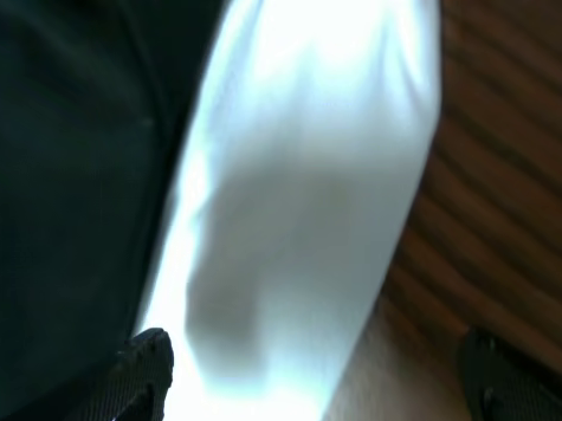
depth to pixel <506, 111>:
9.8cm
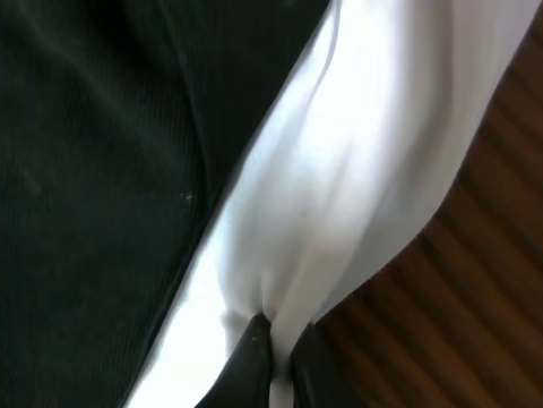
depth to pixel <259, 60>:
9.6cm
